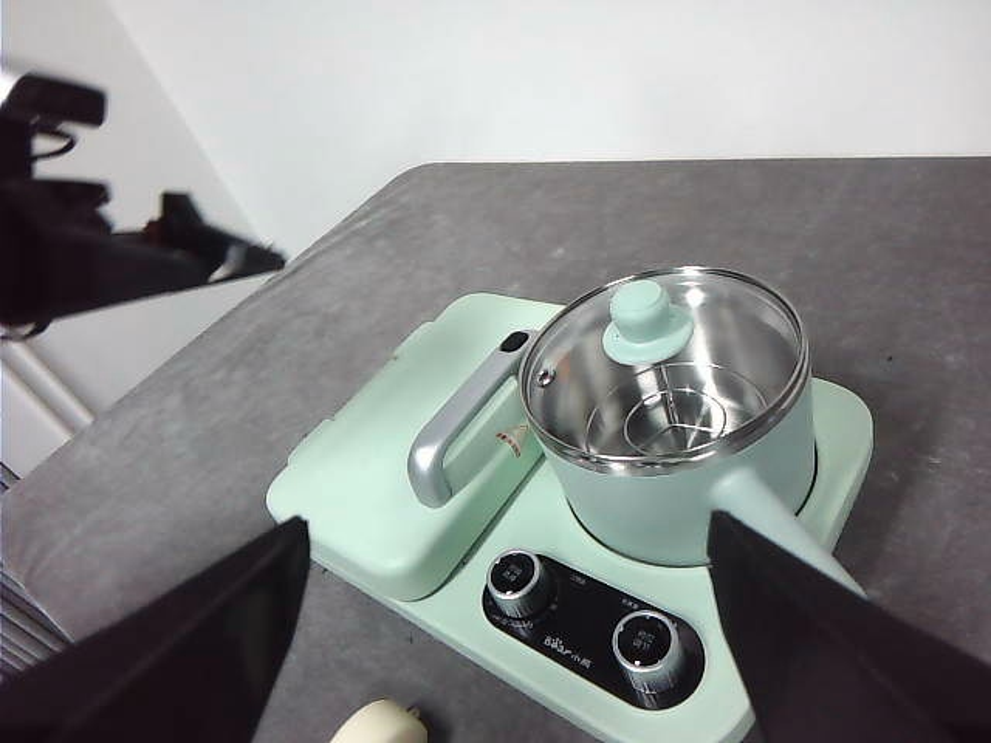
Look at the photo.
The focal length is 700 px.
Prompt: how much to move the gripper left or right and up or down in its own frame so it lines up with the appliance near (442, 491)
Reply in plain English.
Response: In the gripper's frame, pointing the fingers straight at the appliance near (442, 491) calls for a shift of 4.1cm left and 15.4cm down.

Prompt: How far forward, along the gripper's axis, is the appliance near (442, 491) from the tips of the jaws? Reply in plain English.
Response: Along where the gripper points, the separation between its tips and the appliance near (442, 491) is 27.0cm.

